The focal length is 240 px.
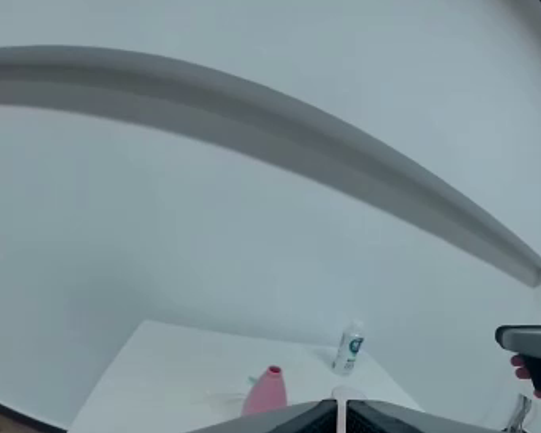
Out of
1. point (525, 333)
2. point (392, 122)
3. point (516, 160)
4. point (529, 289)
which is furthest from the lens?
point (529, 289)

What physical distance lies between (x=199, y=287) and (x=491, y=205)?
3.805 ft

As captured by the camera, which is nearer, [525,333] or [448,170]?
[525,333]

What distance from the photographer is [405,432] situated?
0.051 metres

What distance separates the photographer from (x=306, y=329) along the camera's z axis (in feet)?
2.598

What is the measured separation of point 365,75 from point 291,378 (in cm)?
91.0

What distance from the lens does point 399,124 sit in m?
0.696

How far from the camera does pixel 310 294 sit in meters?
0.800

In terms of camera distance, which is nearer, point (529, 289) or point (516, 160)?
point (516, 160)

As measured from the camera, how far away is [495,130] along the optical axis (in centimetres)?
75.3

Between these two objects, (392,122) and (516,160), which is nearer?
(392,122)

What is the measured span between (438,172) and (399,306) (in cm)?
55.9

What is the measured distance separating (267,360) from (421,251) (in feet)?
2.430

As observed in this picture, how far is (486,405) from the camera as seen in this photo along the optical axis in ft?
2.860

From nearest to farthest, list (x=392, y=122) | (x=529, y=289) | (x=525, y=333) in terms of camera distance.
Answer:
(x=525, y=333)
(x=392, y=122)
(x=529, y=289)

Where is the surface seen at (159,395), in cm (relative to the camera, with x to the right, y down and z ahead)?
(-24.8, 33.3, 39.6)

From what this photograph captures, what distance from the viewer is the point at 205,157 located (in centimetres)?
79.0

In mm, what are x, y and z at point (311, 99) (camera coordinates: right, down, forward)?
(99, -329, 666)

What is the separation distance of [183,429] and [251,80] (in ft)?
2.593

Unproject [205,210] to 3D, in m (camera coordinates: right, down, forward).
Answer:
(-0.201, -0.023, 0.783)

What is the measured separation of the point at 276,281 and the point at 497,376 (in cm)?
170.3

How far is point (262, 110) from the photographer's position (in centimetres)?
80.0

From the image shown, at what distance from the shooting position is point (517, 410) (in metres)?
0.813
